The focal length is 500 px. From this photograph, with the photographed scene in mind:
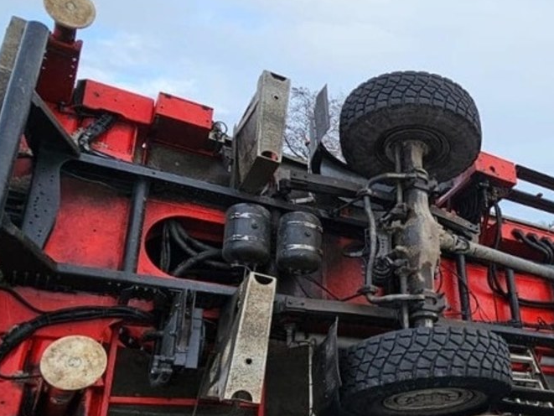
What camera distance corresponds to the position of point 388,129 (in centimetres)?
311

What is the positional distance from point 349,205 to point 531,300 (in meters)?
2.02

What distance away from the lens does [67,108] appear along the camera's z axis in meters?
3.19

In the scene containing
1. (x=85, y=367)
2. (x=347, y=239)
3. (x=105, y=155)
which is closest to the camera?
(x=85, y=367)

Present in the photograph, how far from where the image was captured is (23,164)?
112 inches

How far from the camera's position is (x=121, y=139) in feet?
10.4

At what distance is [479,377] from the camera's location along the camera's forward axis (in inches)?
87.9

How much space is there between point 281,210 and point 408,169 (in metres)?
0.83

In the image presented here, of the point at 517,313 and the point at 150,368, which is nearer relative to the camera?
the point at 150,368

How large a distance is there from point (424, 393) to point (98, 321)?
1.70m

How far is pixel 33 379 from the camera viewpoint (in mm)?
2306

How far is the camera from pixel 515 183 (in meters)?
4.09

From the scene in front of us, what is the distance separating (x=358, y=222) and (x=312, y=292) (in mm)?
581

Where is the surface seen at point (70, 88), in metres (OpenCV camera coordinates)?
(-1.19, -0.69, 3.09)

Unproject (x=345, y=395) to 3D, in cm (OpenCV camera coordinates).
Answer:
(34, 92, 240)

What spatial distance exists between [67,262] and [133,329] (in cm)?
49

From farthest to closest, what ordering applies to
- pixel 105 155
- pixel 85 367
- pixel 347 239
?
pixel 347 239
pixel 105 155
pixel 85 367

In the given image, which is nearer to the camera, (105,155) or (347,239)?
(105,155)

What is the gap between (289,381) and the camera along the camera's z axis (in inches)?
110

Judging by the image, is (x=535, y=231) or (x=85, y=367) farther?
(x=535, y=231)

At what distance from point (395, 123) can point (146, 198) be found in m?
1.55

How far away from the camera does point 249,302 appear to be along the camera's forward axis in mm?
2286

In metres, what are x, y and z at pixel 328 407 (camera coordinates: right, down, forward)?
(0.26, 1.01, 2.46)
